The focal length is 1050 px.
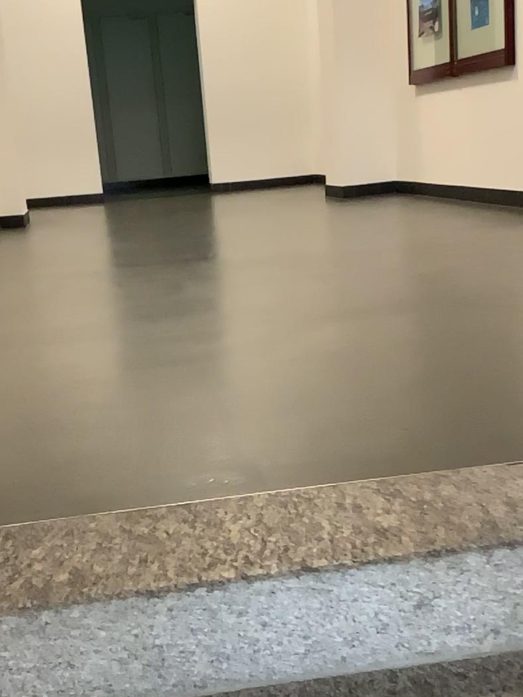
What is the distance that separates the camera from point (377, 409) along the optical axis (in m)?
2.06

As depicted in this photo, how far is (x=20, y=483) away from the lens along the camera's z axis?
1759 mm

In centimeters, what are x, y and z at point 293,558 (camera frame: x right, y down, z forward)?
(4, 28, 139)

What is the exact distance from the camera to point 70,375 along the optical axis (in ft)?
8.51

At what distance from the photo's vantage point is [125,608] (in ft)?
4.35

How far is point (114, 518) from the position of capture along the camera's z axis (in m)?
1.54

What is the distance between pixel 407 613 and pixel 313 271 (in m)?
2.78

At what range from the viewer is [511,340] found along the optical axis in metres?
2.60

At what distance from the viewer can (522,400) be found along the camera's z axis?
2.06 meters

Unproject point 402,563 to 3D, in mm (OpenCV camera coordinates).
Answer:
(187, 285, 1380)

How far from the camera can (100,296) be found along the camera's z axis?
12.7ft

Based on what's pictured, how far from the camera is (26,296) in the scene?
4052 millimetres

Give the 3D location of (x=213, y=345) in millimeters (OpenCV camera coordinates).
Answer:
(-129, -7, 2849)
